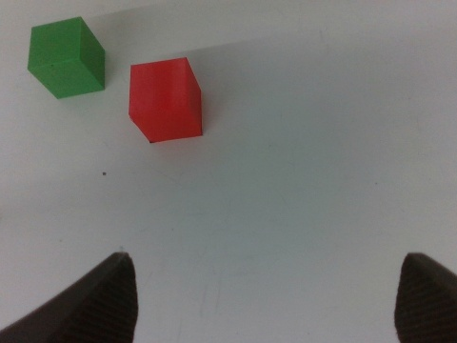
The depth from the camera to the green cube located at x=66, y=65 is 39.4 centimeters.
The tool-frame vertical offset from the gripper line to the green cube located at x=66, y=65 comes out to 2.9 centimeters up.
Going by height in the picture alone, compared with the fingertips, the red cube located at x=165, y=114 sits higher.
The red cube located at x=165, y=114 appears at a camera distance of 35.2 centimeters.
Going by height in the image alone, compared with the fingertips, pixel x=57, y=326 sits lower.
